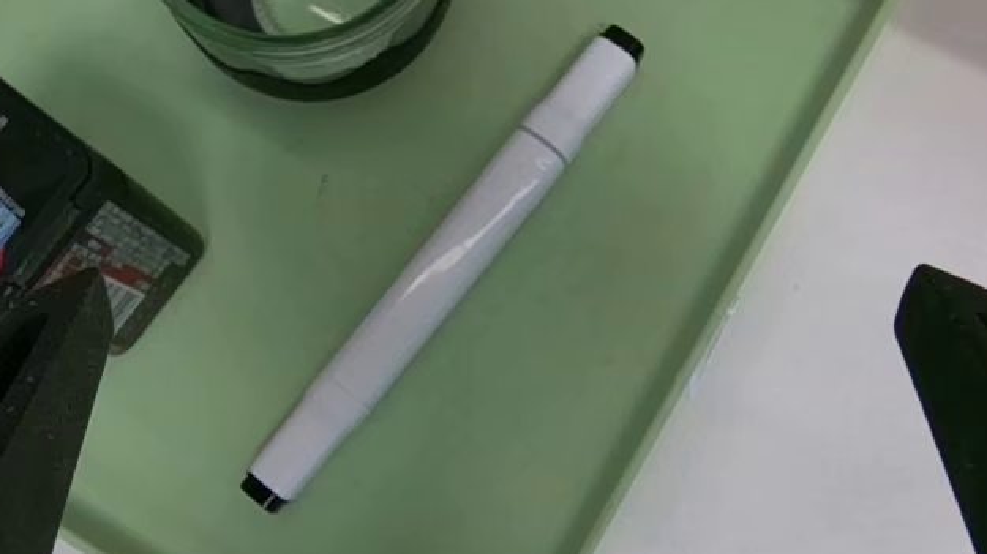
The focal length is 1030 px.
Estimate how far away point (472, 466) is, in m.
0.27
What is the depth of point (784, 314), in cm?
26.8
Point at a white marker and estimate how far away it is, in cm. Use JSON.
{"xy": [540, 150], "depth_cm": 26.0}
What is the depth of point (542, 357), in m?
0.27
